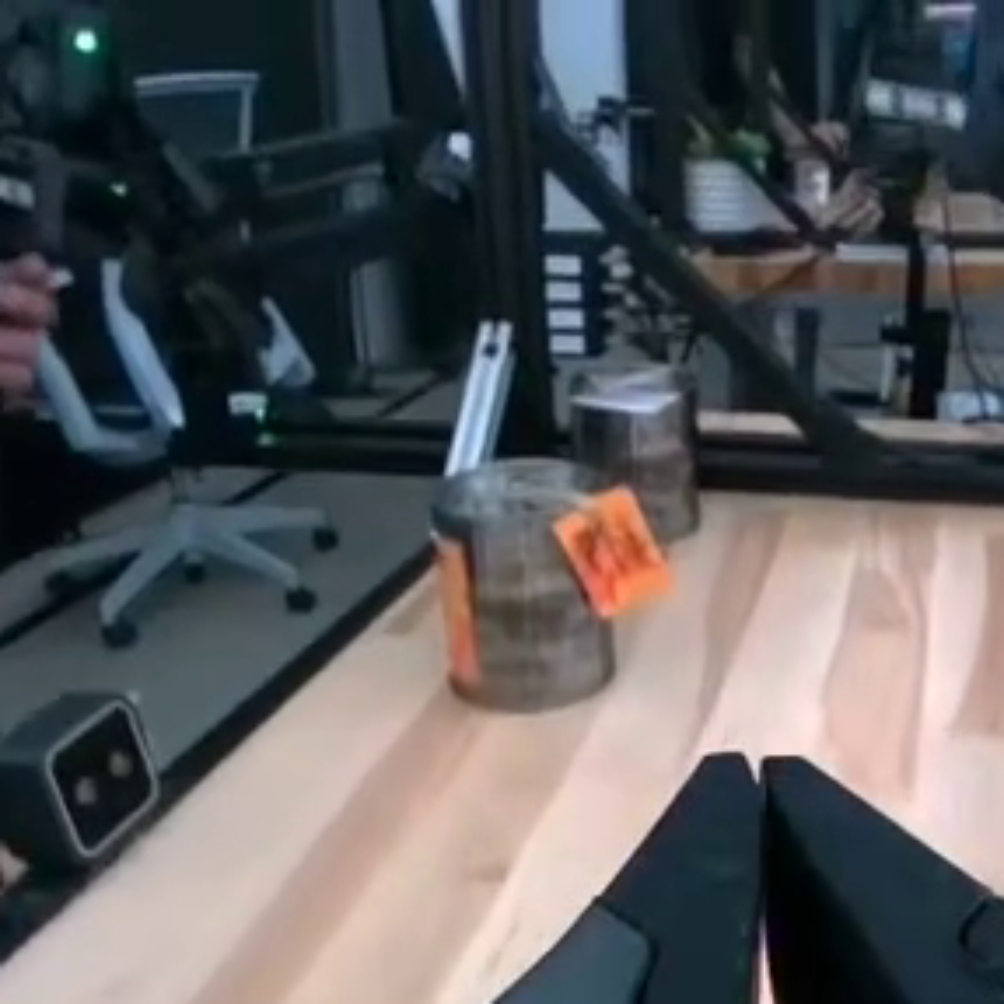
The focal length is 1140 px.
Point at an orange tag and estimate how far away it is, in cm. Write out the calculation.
Pixel: (599, 529)
Endpoints: (588, 500), (640, 603)
Span in pixels = √((640 - 588)² + (603 - 500)²) = 115 px
Actual span ≈ 5.0 cm
Depth = focal length × actual span / span in pixels = 1140 × 5.0 / 115 = 49.6 cm
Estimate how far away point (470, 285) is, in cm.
73.3
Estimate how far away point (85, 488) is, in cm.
312.0
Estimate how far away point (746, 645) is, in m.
0.546
